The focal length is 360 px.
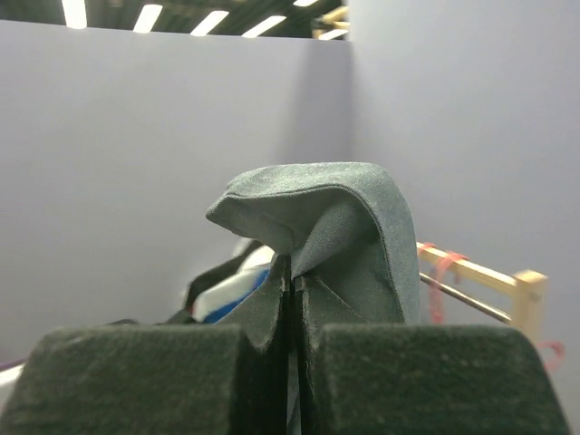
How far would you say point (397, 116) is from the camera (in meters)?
0.786

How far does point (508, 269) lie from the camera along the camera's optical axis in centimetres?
59.9

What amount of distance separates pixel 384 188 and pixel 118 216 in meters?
0.738

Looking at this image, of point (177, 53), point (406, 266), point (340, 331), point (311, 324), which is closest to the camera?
point (340, 331)

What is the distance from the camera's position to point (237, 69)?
0.801 metres

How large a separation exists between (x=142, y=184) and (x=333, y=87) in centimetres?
52.6

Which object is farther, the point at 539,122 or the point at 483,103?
the point at 483,103

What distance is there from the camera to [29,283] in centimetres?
68.1

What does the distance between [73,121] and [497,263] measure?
82.5 cm

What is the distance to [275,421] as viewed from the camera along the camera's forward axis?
73 millimetres

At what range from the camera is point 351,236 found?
11.6 cm

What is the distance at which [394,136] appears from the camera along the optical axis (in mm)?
800

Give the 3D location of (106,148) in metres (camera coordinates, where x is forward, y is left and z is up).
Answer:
(0.710, 0.382, 0.149)

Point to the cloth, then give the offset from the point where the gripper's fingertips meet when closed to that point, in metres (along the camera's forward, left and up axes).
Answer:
(349, 226), offset (-0.037, -0.018, 0.015)

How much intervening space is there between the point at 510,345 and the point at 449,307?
0.802 metres

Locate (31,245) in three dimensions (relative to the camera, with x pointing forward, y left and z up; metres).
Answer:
(0.674, 0.508, -0.044)

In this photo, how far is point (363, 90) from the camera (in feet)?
2.870

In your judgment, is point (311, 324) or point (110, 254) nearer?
point (311, 324)
